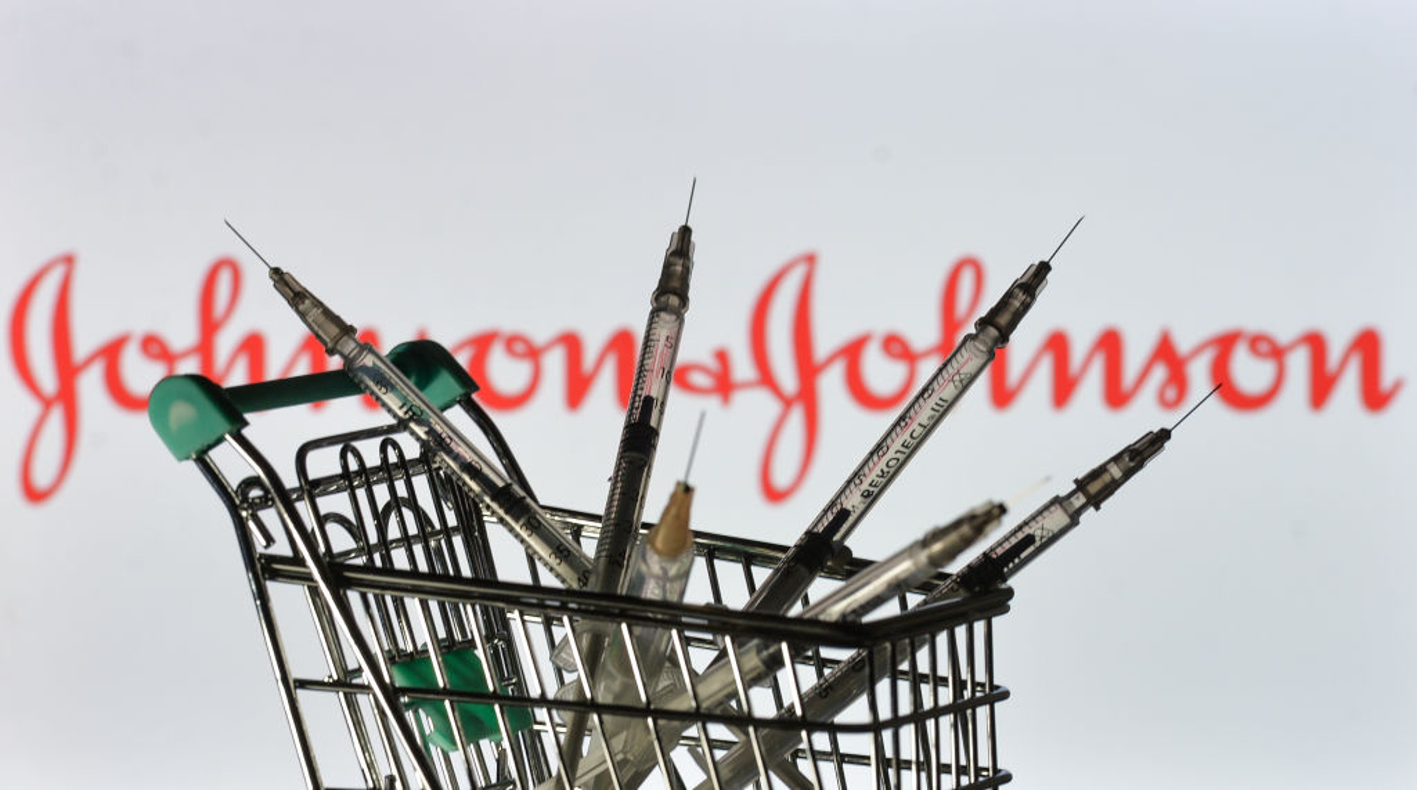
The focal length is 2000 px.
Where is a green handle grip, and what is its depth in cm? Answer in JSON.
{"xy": [224, 411], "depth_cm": 34.2}
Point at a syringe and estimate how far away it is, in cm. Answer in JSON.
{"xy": [635, 446], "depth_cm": 37.8}
